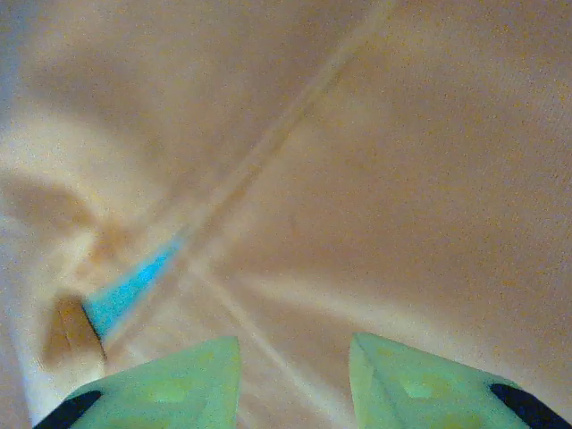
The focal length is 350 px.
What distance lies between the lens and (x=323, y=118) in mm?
160

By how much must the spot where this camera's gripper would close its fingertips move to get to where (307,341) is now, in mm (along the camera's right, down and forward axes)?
(8, 33, 97)

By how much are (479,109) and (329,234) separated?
0.08 m

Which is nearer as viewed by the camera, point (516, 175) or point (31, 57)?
point (516, 175)

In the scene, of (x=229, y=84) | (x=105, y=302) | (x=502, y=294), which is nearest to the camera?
(x=502, y=294)

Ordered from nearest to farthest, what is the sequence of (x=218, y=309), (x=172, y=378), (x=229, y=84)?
(x=172, y=378) < (x=229, y=84) < (x=218, y=309)

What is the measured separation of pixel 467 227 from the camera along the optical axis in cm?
14.4

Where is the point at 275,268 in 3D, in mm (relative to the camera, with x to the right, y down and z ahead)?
(-7, 29, 189)

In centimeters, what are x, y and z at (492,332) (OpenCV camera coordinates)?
(8.8, 5.1, 14.9)

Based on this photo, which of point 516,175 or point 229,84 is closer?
point 516,175

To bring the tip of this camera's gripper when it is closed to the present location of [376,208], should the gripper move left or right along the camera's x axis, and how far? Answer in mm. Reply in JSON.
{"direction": "right", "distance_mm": 38}

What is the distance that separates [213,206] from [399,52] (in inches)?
4.78

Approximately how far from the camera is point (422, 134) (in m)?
0.14

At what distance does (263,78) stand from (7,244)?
0.28 m

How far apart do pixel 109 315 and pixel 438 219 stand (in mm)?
240

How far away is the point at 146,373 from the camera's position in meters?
0.07

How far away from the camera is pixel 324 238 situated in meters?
0.17

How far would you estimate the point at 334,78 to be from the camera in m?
0.15

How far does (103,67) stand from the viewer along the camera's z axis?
8.28 inches

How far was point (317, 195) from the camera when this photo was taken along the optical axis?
0.17 m

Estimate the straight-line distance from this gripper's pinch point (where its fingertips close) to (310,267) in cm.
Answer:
8.7

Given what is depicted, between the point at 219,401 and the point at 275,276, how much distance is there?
0.12 metres

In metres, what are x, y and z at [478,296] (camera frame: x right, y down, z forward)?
(0.082, 0.035, 0.148)

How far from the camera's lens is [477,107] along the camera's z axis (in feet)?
0.44

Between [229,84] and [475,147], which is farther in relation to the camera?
[229,84]

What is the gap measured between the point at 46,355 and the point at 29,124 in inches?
8.07

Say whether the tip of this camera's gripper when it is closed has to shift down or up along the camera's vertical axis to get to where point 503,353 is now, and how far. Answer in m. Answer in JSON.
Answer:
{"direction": "down", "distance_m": 0.023}
